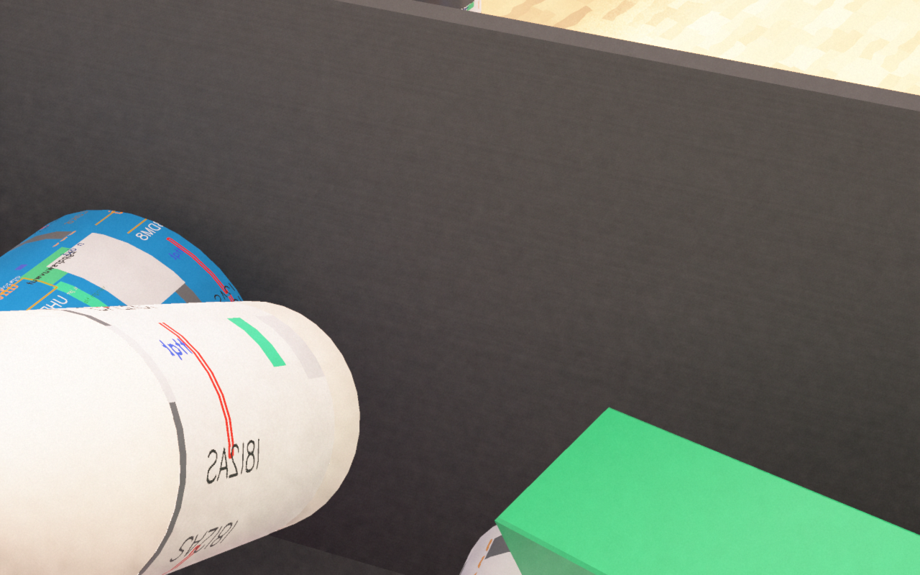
need distance point (175, 402) to point (810, 354)
Answer in mm.

Roughly 179 mm.

If I'm looking through this camera, how far away is point (810, 354)? Answer in mm.

The depth is 375 mm.

What is the depth value of point (765, 394)? Answer in mm.

The depth is 389 mm.

I need to know: is point (422, 12) over 500 mm from the camera?

no

Estimate how far point (915, 295) lies from point (765, 394) in the physical scene. Answer in mm.

I get 53 mm.

